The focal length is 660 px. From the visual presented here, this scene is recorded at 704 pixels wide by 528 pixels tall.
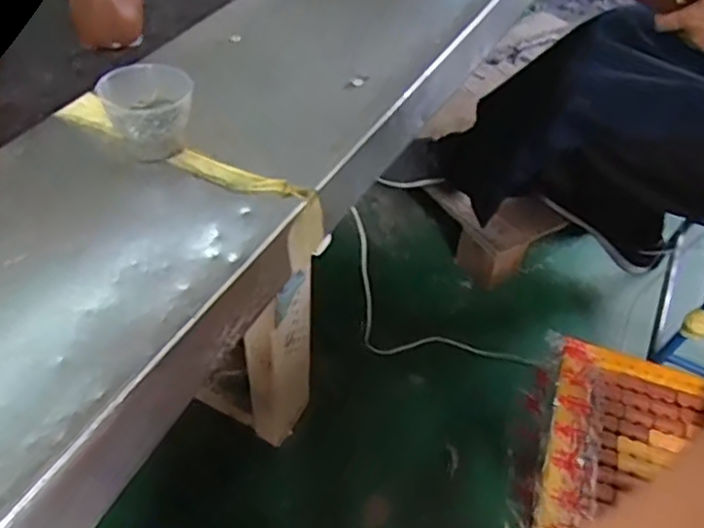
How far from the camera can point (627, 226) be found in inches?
45.46

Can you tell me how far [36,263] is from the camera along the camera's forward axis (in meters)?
0.414

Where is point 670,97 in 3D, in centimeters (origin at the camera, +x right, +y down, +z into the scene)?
(39.1, -20.5, 80.6)

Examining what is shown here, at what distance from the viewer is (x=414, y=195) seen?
56.43 inches

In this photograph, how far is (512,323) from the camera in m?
1.256

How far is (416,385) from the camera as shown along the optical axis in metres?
1.165

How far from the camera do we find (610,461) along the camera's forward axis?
1.956ft

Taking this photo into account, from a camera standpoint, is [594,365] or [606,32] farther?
[606,32]

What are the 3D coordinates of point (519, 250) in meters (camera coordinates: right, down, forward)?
(0.313, -0.024, 1.224)

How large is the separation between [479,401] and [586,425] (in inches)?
20.71

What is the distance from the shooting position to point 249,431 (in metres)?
1.043

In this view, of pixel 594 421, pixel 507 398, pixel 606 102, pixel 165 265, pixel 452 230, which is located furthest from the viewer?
pixel 452 230

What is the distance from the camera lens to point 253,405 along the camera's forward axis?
97.8 cm

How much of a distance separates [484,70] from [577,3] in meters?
0.707

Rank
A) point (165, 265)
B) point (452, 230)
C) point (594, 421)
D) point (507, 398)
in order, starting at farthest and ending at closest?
point (452, 230)
point (507, 398)
point (594, 421)
point (165, 265)

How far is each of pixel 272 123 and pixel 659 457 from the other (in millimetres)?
471

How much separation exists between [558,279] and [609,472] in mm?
753

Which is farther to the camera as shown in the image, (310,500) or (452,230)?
(452,230)

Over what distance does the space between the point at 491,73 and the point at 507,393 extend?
84.9 centimetres

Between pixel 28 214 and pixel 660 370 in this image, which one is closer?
pixel 28 214

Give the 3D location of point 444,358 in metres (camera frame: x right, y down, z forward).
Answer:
(0.165, 0.169, 1.174)

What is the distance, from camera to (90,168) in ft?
1.562

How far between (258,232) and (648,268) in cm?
94.7
